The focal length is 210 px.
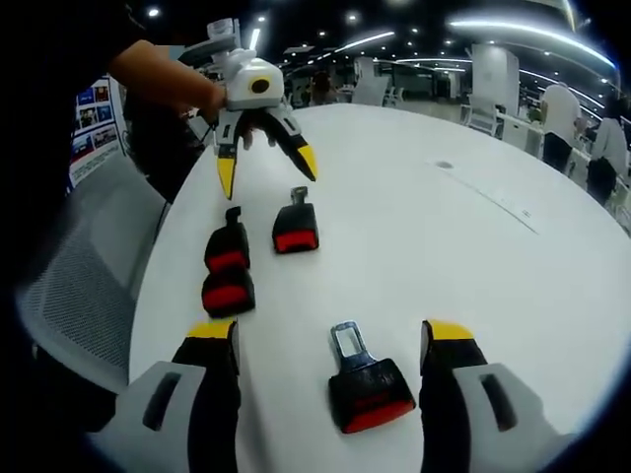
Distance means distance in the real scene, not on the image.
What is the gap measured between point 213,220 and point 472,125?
3.683m

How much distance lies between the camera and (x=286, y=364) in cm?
14.7

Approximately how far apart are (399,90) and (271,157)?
5.983 meters

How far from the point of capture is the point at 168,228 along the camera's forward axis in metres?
0.346

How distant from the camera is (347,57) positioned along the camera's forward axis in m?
4.527

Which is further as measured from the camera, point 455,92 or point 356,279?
point 455,92

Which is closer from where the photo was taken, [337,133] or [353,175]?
[353,175]

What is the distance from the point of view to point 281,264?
0.238 metres

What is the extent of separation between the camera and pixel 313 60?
4.795 meters

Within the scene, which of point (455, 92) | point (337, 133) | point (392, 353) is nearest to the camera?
point (392, 353)

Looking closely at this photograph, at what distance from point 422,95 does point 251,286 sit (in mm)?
6474

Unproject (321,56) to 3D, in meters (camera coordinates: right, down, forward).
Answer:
(0.011, -5.466, 4.663)

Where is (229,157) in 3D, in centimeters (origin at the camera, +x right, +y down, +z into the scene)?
(-10.7, -9.1, 21.5)

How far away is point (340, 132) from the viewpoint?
2.265 ft

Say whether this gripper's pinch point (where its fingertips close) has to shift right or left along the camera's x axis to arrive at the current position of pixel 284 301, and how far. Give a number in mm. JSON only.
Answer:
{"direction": "left", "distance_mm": 41}

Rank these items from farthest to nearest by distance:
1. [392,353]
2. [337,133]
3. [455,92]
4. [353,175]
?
[455,92] > [337,133] > [353,175] > [392,353]

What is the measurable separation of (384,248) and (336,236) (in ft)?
0.202

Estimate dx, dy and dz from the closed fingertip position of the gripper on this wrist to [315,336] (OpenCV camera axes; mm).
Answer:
(-10, 26, 40)

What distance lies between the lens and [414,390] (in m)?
0.114

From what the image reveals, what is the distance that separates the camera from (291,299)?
199 mm

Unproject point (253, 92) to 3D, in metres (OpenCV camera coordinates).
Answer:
(-0.081, -0.171, 0.198)

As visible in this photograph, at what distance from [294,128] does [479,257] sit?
289 mm

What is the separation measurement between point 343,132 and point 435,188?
0.467 meters

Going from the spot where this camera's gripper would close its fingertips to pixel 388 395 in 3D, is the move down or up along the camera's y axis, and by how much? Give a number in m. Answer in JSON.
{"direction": "down", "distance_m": 0.038}

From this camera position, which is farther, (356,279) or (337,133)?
(337,133)

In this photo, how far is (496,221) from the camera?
0.246 meters

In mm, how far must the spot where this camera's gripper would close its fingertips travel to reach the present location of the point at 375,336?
58
